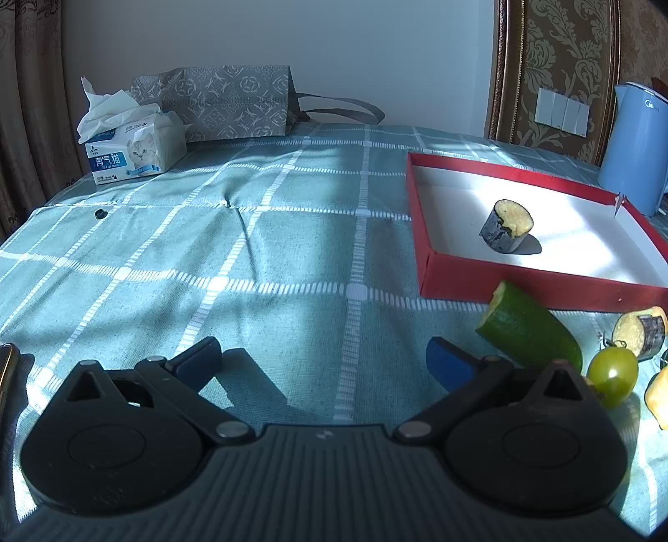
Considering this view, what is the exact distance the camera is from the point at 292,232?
244mm

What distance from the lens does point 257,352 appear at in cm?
15.4

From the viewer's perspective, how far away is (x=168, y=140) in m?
0.367

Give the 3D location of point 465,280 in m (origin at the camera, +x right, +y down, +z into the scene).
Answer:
(0.082, 0.009, 0.169)

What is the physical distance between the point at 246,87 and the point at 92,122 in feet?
0.812

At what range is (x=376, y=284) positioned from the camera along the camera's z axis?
19.3 cm

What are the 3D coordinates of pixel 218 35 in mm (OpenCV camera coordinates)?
(-265, -577, 591)

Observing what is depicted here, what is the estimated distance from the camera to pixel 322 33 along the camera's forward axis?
570mm

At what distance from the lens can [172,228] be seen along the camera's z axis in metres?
0.255

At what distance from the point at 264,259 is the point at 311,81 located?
60.6 cm

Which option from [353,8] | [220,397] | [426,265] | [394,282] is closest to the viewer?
[220,397]

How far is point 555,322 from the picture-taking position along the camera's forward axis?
0.130 meters

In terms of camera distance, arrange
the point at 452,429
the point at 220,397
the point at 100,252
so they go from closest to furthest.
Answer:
the point at 452,429 → the point at 220,397 → the point at 100,252

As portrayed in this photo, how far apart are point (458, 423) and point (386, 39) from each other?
0.743m

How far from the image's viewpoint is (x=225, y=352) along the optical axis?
0.154 metres

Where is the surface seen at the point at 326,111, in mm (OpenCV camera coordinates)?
(4, -300, 556)

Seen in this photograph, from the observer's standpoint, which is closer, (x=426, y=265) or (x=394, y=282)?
(x=426, y=265)

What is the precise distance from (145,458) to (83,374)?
48 mm

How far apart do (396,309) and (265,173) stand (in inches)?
9.53

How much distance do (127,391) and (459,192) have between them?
0.323 m

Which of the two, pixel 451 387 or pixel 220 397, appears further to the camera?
pixel 220 397

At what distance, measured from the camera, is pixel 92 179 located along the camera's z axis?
0.397m

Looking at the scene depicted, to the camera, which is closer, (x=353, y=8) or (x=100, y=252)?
(x=100, y=252)
